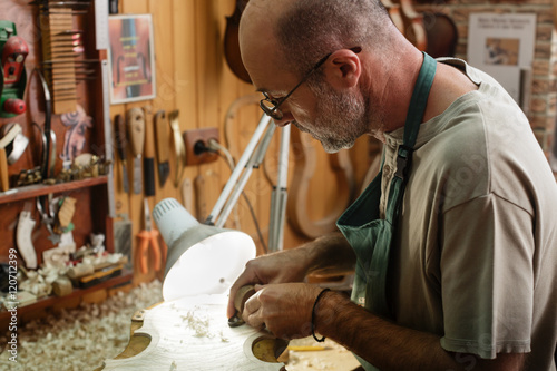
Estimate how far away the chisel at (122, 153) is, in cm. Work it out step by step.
Edge pixels: (118, 114), (124, 192)
Real size parallel to the image plane ≈ 31.8 cm
Apparent size = √((124 − 118)² + (192 − 114)²) = 78 px
Focal length ≈ 600 px
Depth = focal length × real size / apparent size = 600 × 31.8 / 78 = 244.6 cm
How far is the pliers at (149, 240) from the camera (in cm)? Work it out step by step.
Edge pixels: (144, 197), (147, 273)
Real size parallel to the image plane ≈ 33.1 cm
Apparent size = √((147 − 144)² + (273 − 197)²) = 76 px
Depth = focal length × real size / apparent size = 600 × 33.1 / 76 = 261.3 cm
